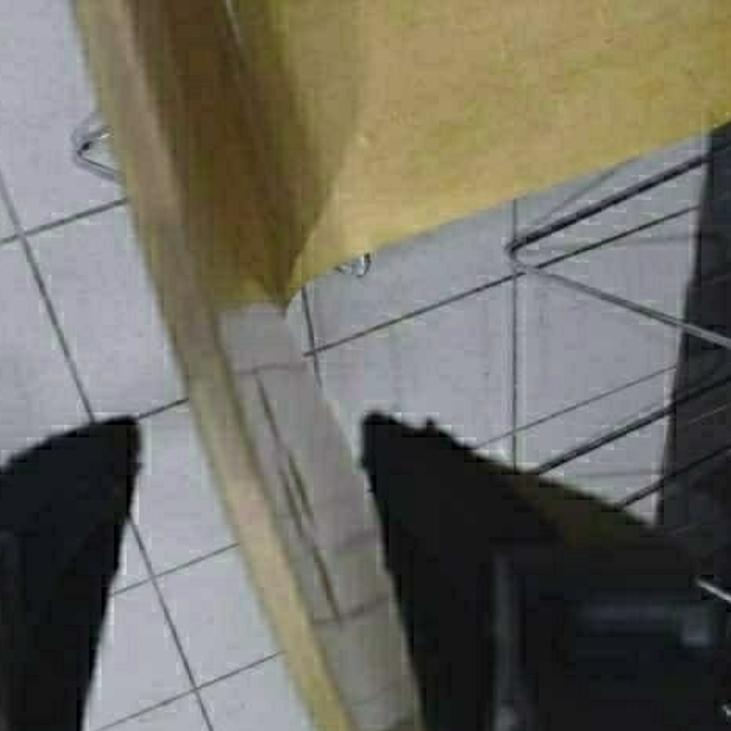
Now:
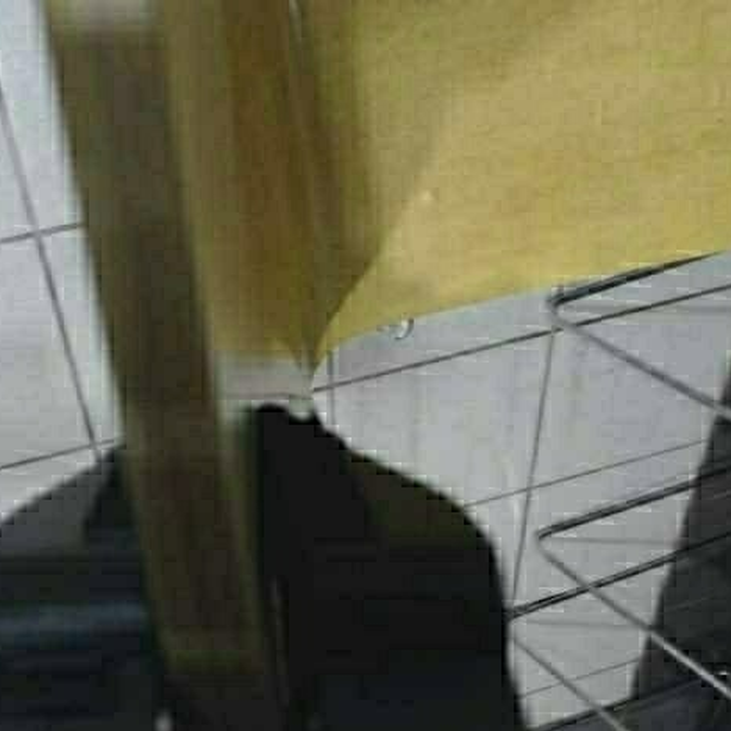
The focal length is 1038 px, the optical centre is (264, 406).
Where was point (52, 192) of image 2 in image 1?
[31, 194]
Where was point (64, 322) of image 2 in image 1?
[56, 317]
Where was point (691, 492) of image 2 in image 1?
[667, 419]
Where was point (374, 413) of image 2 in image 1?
[357, 374]
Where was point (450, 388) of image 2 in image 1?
[425, 341]
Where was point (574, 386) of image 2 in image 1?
[541, 327]
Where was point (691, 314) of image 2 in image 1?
[642, 245]
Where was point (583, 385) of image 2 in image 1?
[550, 325]
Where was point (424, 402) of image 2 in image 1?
[402, 358]
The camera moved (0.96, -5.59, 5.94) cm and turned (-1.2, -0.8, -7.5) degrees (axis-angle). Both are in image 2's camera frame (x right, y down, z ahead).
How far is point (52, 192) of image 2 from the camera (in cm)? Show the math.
Same point in image 1: (31, 194)
Lens distortion: small
With the camera's turn undone = (31, 194) rotated by (1.2, 0.8, 7.5) degrees = (76, 144)
Parallax in y = 144 - 192 = -48 px
Pixels from centre = 144 - 406 = -262 px
Depth = (focal length · move down - pixels from centre · move ahead) / parallax = (1038 · (-5.59) - (-262) · 5.94) / (-48) = (-5802.42 - (-1556.28)) / (-48) = -4246.14 / (-48) = 88.5 cm
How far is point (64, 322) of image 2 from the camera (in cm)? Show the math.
Same point in image 1: (56, 317)
Lens distortion: small
With the camera's turn undone = (56, 317) rotated by (1.2, 0.8, 7.5) degrees = (85, 270)
Parallax in y = 270 - 322 = -52 px
Pixels from centre = 270 - 406 = -136 px
Depth = (focal length · move down - pixels from centre · move ahead) / parallax = (1038 · (-5.59) - (-136) · 5.94) / (-52) = (-5802.42 - (-807.84)) / (-52) = -4994.58 / (-52) = 96.0 cm
